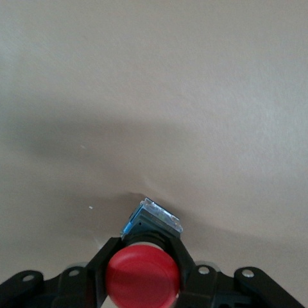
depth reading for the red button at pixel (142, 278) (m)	0.129
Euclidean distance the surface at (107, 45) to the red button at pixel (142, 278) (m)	0.162
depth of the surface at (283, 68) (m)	0.188
